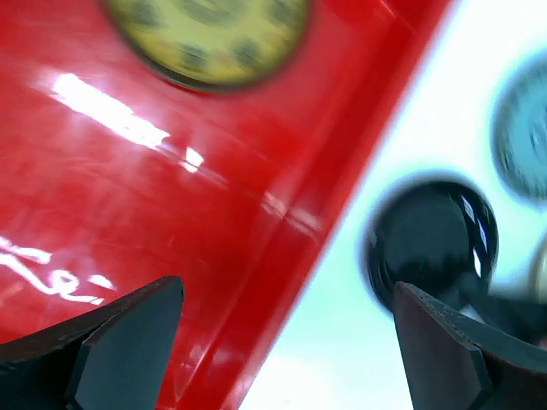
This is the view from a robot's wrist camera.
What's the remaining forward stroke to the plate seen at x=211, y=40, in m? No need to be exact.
0.21
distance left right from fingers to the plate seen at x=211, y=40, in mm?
left by 61
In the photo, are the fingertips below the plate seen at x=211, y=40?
yes
